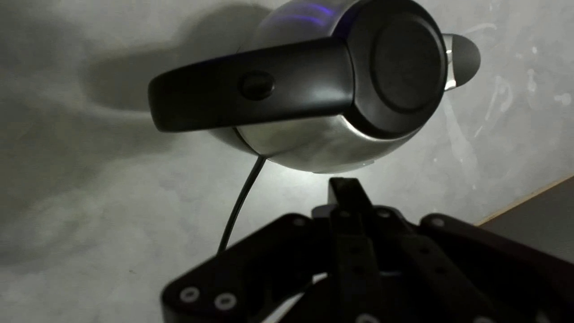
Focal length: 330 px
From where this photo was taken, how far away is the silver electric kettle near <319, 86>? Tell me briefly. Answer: Somewhere near 0.173 m.
